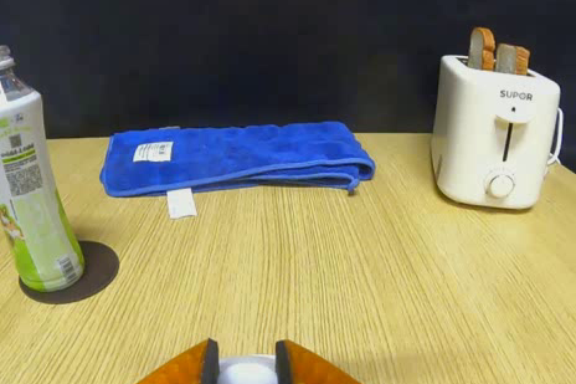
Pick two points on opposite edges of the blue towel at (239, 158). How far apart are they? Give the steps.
Actual size ≈ 38.0 cm
Edges: (104, 163), (366, 155)
Size in the image = √((366 − 104)² + (163 − 155)²) = 262 px
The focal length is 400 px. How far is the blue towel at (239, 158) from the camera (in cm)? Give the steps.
Depth = focal length × actual size ÷ size in the image = 400 × 38.0 ÷ 262 = 58.0 cm
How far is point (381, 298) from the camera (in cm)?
29.9
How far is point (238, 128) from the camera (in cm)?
66.0
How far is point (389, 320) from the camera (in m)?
0.273
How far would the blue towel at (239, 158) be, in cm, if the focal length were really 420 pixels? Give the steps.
Depth = focal length × actual size ÷ size in the image = 420 × 38.0 ÷ 262 = 60.9 cm
